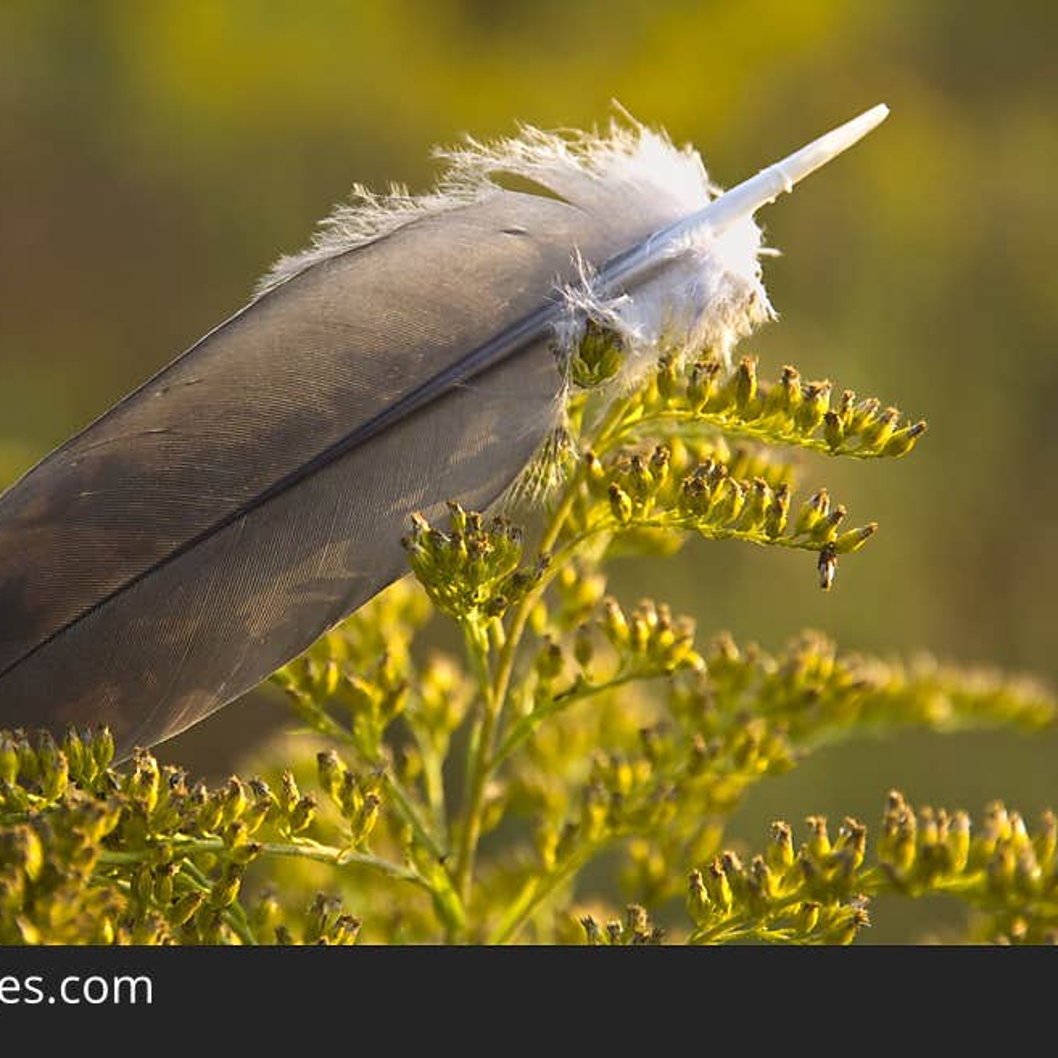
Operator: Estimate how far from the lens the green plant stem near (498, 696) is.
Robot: The camera is 332 mm from the green plant stem near (498, 696).
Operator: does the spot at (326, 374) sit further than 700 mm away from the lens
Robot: no
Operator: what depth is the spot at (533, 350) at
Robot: It's roughly 335 mm from the lens.
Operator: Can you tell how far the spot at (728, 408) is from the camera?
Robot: That's 328 mm.
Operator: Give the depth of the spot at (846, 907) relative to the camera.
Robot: Roughly 308 mm from the viewpoint.
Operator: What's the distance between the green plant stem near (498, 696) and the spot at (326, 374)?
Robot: Just about 52 mm.
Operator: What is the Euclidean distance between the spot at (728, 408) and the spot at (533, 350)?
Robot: Best guess: 29 mm.
